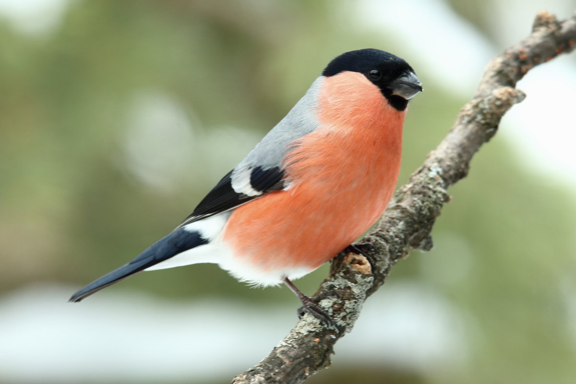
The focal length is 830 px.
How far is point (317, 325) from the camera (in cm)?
25.3
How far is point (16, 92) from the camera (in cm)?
39.3
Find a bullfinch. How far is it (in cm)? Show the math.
Location: (300, 181)
Opposite edges: (69, 299), (418, 80)
Span in the image = sqrt((418 - 69)^2 + (299 - 80)^2) = 412 px
Physical span ≈ 14.2 cm
Depth = focal length * physical span / span in the image = 830 * 14.2 / 412 = 28.6 cm
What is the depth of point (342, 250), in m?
0.29
